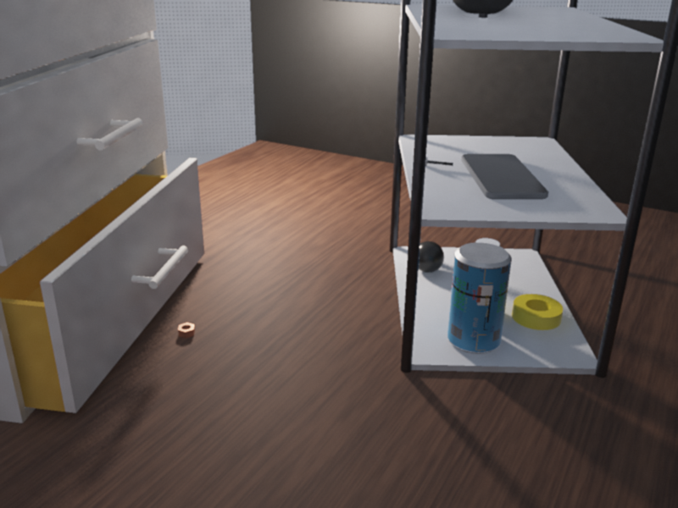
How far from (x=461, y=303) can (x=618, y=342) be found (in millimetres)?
227

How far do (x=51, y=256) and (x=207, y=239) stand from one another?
253mm

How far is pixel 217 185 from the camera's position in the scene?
1388 millimetres

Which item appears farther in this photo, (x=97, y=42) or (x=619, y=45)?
(x=97, y=42)

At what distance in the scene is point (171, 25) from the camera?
130.38 inches

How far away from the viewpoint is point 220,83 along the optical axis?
346.1cm

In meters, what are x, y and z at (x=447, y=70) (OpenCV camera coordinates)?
(0.219, -0.372, 1.396)

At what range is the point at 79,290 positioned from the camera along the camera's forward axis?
70.6 centimetres

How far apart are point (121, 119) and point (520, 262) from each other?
618 millimetres

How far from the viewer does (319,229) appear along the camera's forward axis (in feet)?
3.92

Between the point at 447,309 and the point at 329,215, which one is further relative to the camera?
the point at 329,215

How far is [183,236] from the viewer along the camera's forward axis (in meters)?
0.98

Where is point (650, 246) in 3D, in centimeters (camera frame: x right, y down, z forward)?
(51.8, -1.2, 114.4)

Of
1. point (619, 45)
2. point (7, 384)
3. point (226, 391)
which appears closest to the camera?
point (619, 45)

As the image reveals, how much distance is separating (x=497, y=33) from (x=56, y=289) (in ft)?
1.66

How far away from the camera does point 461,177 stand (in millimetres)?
860

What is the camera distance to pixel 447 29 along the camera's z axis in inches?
28.48
